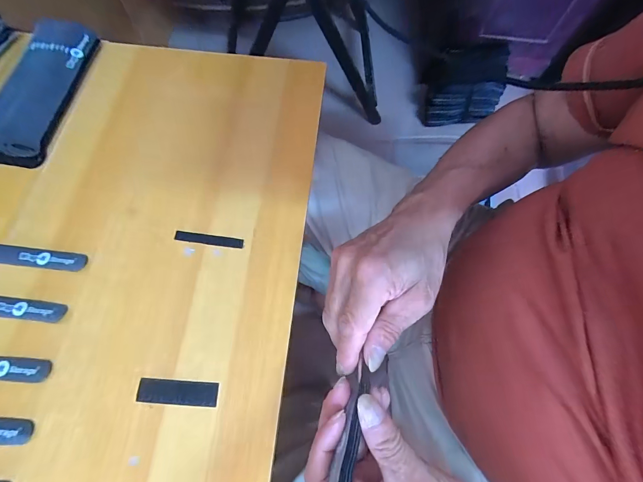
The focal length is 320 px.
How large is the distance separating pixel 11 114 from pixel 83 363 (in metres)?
0.30

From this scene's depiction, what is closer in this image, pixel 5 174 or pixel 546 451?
pixel 546 451

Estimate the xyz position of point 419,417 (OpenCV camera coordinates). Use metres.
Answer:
(0.104, 0.187, 0.343)

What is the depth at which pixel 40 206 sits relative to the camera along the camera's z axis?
351 millimetres

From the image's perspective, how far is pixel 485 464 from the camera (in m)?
0.27

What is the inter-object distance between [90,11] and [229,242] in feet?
3.08

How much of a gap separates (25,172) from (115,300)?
0.19 m

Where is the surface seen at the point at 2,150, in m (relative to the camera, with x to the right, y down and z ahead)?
(-0.343, -0.097, 0.347)

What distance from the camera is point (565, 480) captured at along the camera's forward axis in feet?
0.70

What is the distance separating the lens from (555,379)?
21.6 cm

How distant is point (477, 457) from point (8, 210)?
517 mm

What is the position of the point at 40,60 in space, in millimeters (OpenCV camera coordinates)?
(-341, -220, 393)

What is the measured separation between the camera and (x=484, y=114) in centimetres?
99.7

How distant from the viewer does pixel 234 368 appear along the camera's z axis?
0.29 meters

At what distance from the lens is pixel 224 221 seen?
34.7 centimetres

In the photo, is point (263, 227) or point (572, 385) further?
point (263, 227)

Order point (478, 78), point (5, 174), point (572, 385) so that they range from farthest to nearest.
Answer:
point (478, 78)
point (5, 174)
point (572, 385)

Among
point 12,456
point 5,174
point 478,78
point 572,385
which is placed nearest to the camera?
point 572,385

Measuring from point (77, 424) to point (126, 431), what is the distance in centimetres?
4.2

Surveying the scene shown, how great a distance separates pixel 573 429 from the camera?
205 millimetres

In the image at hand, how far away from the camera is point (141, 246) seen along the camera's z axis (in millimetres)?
328

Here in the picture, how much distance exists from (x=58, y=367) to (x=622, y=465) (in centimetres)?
41.9

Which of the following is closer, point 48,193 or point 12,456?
point 12,456
